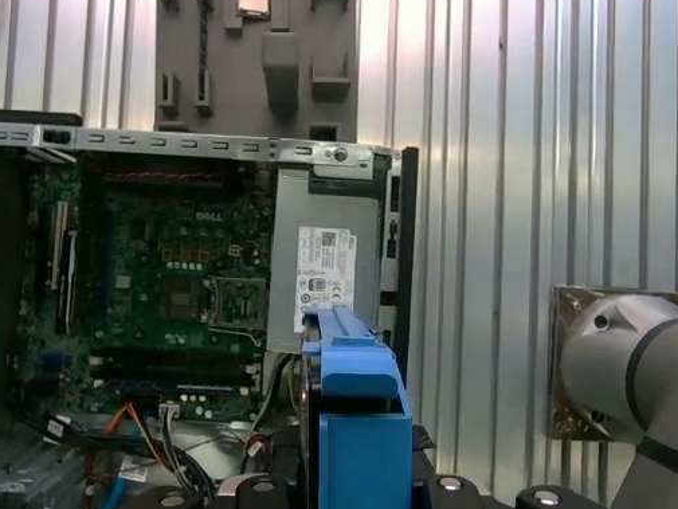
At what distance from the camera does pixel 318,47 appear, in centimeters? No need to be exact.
55 cm
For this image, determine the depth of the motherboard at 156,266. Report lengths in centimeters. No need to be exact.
52 cm
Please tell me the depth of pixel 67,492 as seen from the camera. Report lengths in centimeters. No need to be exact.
42 cm
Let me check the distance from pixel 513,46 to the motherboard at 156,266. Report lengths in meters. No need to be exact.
0.44 m
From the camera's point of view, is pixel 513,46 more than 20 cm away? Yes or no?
yes
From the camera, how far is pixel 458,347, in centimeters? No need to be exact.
57 cm
